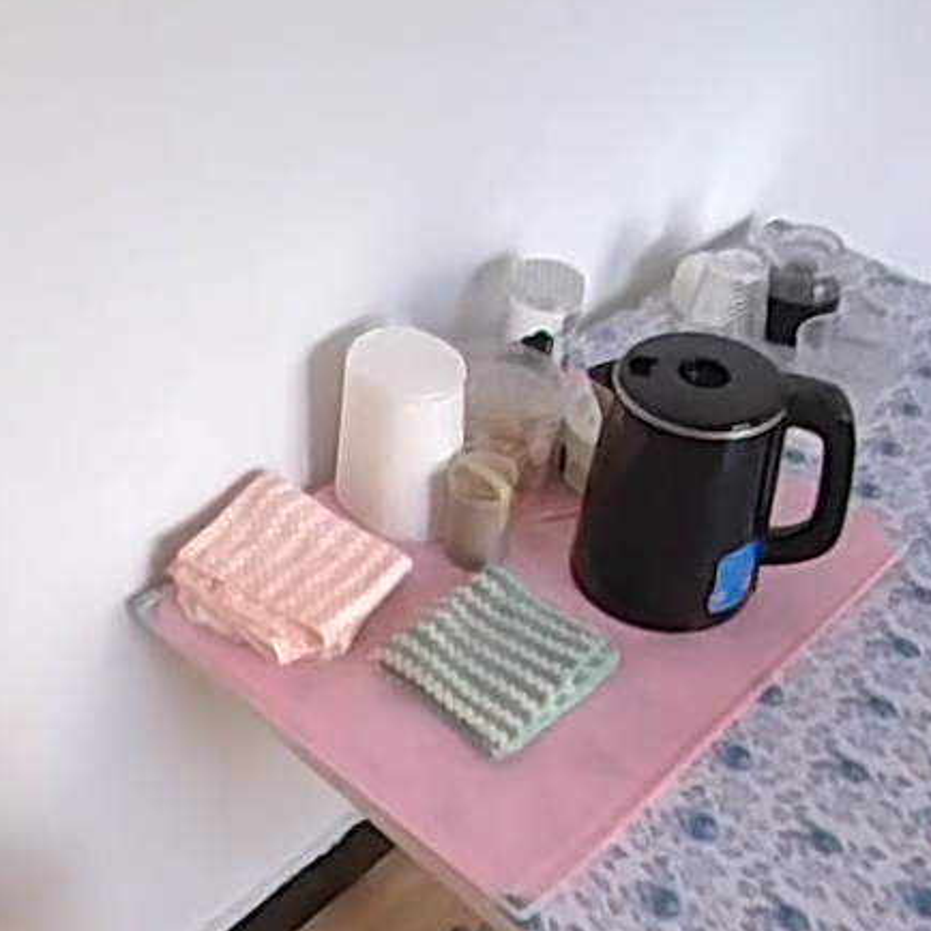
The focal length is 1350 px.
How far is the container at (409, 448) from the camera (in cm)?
99.6
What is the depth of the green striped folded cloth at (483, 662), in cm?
89.8
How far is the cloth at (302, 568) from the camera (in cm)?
93.4
